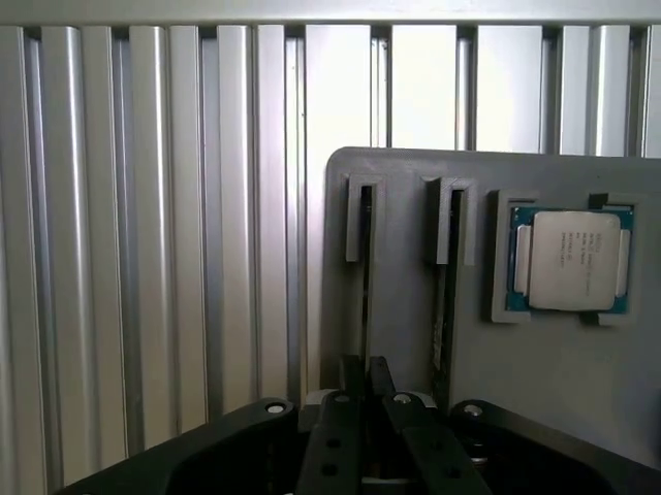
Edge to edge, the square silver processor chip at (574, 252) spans 3.7 cm.
